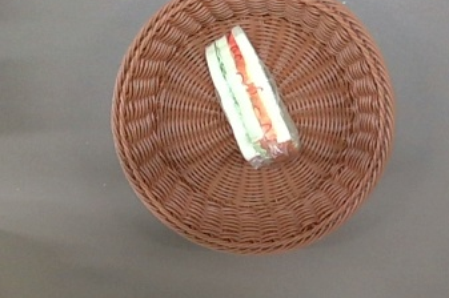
the reddish-brown wicker basket measured width: 29.2 centimeters.
the reddish-brown wicker basket camera range: 59.0 centimeters.
